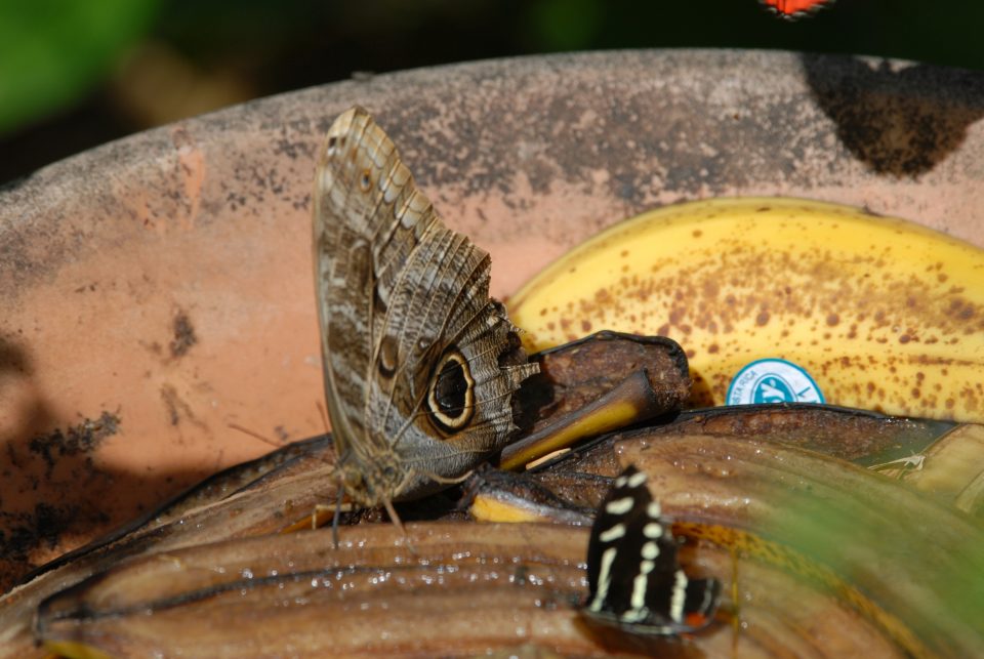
The owl butterfly near [403, 325] from the black and white butterfly near [643, 567], distance?
Around 2.9 inches.

Depth of the owl butterfly near [403, 325] from the viewer?
Roughly 12.2 inches.

Which one is closer to the lens, the blue fruit sticker near [773, 383] or the black and white butterfly near [643, 567], in this image?
That would be the black and white butterfly.

Would you say the surface at [879, 511] is behind the surface at [727, 217], depth-wise, from the camera's view? Answer yes or no.
no

Tell me how far into the scene the surface at [227, 321] sits, measured from the camera.
Looks like 14.2 inches.

what is distance of the surface at [694, 121] to the camera
14.3 inches, roughly.

